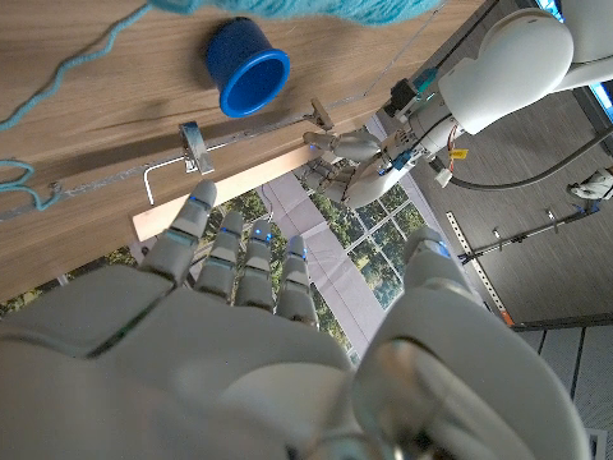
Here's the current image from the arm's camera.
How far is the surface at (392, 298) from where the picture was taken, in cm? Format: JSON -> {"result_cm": 86.6}
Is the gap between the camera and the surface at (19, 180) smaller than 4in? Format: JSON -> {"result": false}
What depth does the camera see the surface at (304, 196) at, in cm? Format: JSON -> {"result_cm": 85.6}
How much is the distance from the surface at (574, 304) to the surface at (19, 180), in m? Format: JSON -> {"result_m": 2.466}
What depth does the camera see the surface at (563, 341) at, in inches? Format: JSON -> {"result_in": 69.5}
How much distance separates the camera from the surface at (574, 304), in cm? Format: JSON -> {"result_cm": 177.5}
